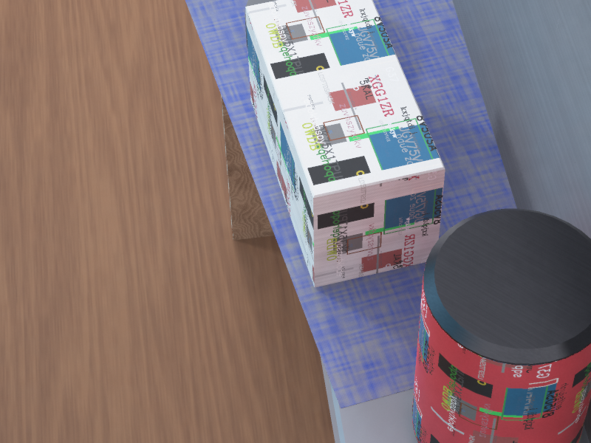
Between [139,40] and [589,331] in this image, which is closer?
[589,331]

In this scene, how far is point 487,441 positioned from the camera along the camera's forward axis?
621 millimetres

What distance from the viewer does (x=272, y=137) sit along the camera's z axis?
2.464 feet

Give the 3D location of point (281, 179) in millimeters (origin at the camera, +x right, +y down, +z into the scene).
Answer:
(-7, -21, 752)

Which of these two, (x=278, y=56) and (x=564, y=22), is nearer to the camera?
(x=564, y=22)

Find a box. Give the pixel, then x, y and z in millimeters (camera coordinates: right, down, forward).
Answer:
[343,136], at (22, -38, 693)

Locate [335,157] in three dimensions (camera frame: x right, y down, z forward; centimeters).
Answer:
(1.8, -2.8, 68.5)

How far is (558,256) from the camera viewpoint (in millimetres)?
599

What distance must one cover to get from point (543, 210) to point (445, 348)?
135 mm

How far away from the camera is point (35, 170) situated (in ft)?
5.66

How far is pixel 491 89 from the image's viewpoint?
775mm

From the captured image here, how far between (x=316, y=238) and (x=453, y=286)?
0.12 m

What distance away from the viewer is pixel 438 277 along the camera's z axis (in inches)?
23.38

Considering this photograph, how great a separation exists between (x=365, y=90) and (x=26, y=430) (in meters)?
0.90

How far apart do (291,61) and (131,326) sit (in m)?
0.91

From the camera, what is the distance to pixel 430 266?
599mm

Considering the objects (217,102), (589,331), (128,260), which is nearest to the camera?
(589,331)

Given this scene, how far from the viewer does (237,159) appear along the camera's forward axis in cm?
155.4
